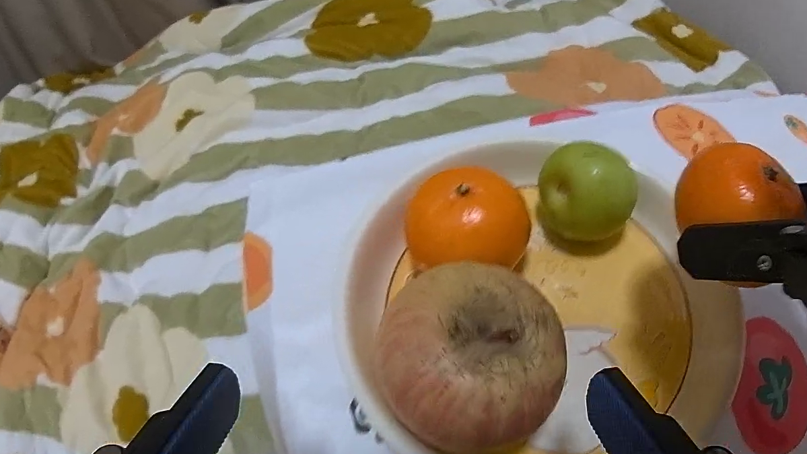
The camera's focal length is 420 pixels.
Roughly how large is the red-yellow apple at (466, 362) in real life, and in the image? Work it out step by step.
True span ≈ 6.8 cm
Opposite edges: (407, 430), (533, 286)
Span in the image = sqrt((533 - 407)^2 + (430 - 286)^2) = 191 px
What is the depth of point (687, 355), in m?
0.171
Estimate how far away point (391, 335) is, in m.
0.136
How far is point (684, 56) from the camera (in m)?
0.657
